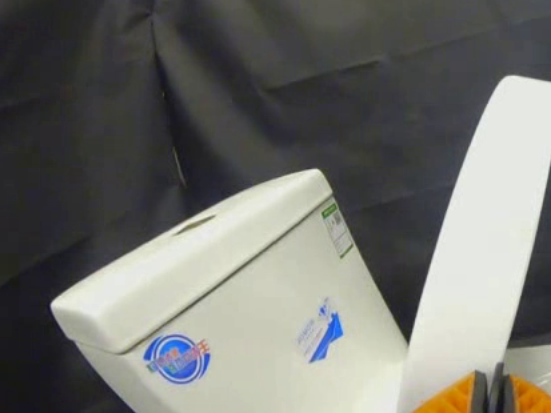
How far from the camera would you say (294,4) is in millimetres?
1082

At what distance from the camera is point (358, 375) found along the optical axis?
0.450 meters

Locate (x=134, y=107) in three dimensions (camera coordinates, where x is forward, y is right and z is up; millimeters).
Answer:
(1116, -410, 279)

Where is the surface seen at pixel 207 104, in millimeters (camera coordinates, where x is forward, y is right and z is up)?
(1171, -206, 301)

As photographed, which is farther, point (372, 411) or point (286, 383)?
point (372, 411)

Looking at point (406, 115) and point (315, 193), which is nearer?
point (315, 193)

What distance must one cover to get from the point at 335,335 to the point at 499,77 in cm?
83.1

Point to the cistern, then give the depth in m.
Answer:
(235, 312), 0.357 m

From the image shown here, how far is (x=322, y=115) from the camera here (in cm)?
110.0

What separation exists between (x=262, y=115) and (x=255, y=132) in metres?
0.055

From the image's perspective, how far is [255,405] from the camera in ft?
1.115

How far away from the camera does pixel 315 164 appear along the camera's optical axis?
1.132 meters

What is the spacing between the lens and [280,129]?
1148 mm

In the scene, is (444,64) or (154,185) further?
(154,185)

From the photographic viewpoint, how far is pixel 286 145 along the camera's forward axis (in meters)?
1.152

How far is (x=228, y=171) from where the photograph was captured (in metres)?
1.164

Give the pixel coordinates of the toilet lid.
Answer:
(488, 232)

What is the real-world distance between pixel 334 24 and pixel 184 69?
44.1cm

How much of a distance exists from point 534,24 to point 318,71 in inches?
22.24
